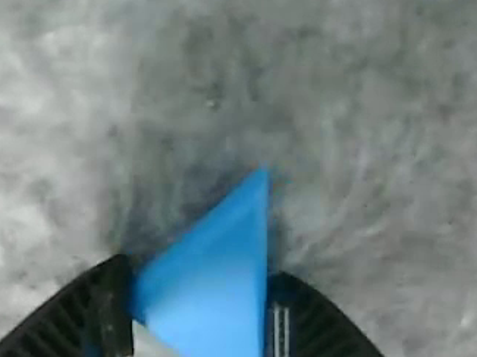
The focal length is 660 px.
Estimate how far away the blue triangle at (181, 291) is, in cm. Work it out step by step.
Actual span ≈ 2.3 cm
Edges: (133, 290), (266, 293)
Span in pixels = sqrt((266 - 133)^2 + (293 - 290)^2) = 133 px
Distance = focal length * actual span / span in pixels = 660 * 2.3 / 133 = 11.4 cm
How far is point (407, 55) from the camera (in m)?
0.097
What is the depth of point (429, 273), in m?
0.118
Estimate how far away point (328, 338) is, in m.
0.103
